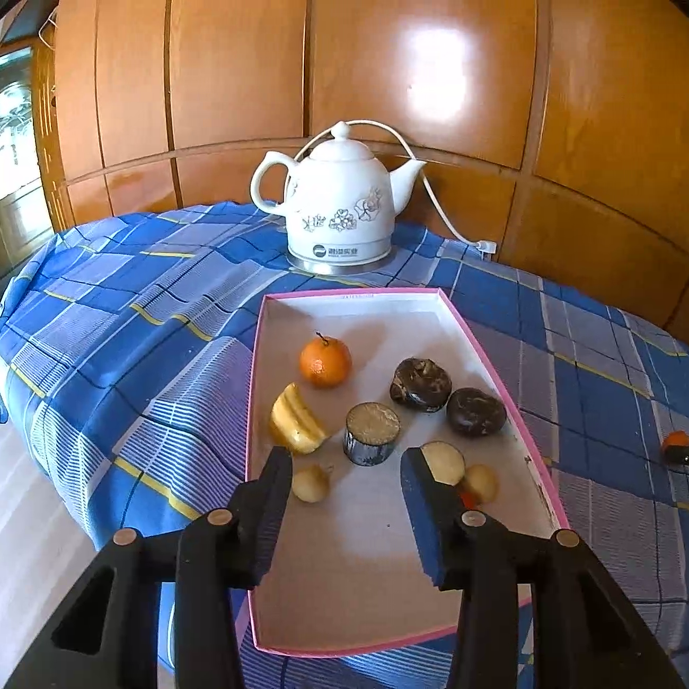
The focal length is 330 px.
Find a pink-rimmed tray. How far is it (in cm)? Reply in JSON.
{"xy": [365, 556], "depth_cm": 16.7}
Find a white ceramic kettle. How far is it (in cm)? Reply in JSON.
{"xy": [339, 207], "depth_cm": 34.8}
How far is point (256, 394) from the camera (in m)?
0.227
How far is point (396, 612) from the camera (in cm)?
14.2
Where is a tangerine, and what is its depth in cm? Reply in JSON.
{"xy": [325, 362], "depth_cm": 24.4}
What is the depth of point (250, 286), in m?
0.373
